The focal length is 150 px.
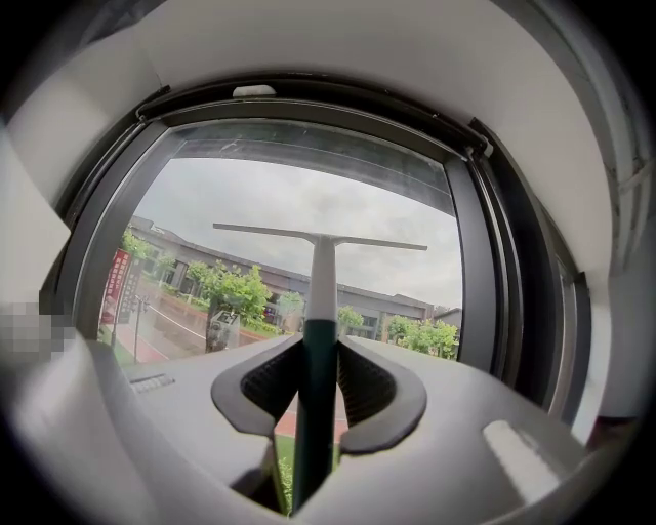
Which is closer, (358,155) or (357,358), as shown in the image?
(357,358)

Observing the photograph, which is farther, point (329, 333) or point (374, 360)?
point (329, 333)

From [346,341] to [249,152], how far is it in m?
0.342

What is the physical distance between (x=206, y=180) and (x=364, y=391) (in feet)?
1.219

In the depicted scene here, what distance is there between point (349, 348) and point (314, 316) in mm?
30

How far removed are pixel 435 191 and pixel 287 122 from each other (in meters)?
0.329

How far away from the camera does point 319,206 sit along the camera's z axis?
22.5 cm

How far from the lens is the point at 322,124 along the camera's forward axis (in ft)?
0.855

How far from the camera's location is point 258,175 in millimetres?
241

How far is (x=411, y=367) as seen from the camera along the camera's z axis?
0.056 meters

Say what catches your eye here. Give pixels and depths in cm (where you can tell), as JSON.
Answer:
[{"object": "dark green handle", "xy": [317, 378], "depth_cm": 7.6}, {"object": "long thin blade", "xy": [321, 239]}, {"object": "glass", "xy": [308, 194]}]

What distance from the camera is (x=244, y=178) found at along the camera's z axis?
9.42 inches

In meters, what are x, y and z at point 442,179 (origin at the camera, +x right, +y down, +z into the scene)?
(0.241, -0.161, 0.253)

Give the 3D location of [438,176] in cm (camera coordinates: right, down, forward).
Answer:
(23.2, -16.7, 25.4)

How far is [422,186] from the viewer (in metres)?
0.246

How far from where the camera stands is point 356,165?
0.249 meters

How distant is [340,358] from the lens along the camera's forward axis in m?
0.088

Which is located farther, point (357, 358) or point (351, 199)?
point (351, 199)
